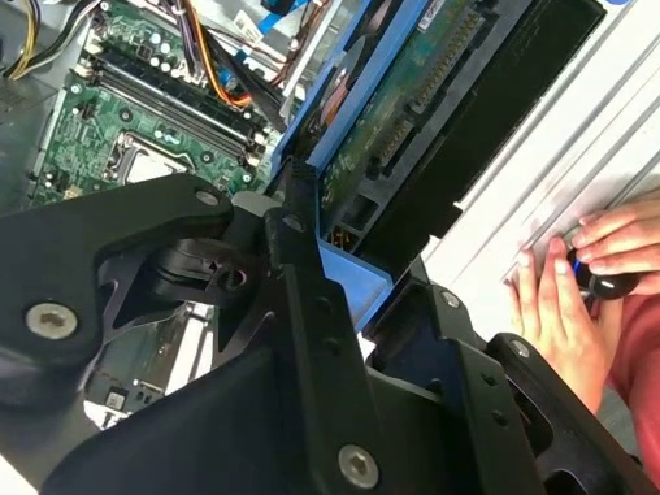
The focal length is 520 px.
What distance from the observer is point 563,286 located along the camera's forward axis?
49.6 centimetres

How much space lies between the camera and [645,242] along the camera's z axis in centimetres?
44.9

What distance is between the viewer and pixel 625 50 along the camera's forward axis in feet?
1.41

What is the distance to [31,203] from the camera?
0.47m

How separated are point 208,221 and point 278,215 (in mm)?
19

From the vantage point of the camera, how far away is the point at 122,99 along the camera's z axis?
1.369ft

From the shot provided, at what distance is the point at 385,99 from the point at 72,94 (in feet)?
1.23

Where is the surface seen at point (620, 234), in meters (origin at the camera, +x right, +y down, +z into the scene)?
(0.257, -0.012, 0.463)

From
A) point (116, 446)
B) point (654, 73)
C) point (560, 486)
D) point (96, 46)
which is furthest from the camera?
point (654, 73)

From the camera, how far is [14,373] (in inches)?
2.45

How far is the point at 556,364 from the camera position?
54.1cm

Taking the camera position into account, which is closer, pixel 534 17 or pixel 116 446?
pixel 116 446

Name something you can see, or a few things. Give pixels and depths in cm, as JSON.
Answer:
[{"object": "disk", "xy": [416, 87], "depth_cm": 11.9}]

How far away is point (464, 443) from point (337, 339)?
26mm

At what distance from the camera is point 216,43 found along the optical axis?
13.97 inches

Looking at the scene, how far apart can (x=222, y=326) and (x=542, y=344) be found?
49.7 cm

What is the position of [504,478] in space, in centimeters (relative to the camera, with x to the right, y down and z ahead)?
(2.6, 3.4, 7.8)
